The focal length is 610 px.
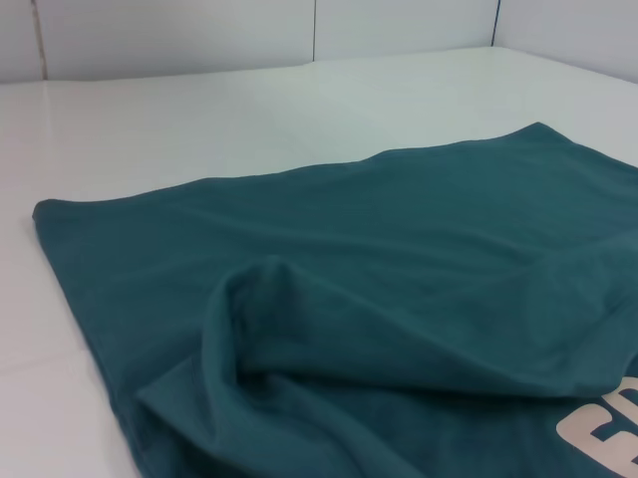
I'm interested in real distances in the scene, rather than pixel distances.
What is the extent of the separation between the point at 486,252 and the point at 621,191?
0.196 meters

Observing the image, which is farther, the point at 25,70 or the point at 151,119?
the point at 25,70

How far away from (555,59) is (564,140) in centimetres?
44.9

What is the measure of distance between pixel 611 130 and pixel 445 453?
568mm

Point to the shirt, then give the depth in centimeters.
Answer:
(399, 270), 40.7 centimeters

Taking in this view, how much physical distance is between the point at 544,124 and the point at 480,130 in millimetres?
72

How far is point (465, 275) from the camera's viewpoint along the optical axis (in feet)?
1.324

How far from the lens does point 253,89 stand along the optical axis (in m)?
0.813

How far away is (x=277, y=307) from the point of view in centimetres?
30.0

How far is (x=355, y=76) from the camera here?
89.5 centimetres

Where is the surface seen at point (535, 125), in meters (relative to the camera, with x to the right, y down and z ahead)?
(0.251, -0.132, 0.687)

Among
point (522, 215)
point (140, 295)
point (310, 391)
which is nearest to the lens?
point (310, 391)

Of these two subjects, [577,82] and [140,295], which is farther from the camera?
[577,82]

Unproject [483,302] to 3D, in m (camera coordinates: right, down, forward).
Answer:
(0.106, 0.037, 0.376)

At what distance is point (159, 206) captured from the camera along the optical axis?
1.565 feet

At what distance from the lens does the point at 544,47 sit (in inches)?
41.18

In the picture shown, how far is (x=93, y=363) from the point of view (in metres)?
0.318

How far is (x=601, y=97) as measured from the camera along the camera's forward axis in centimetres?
84.3
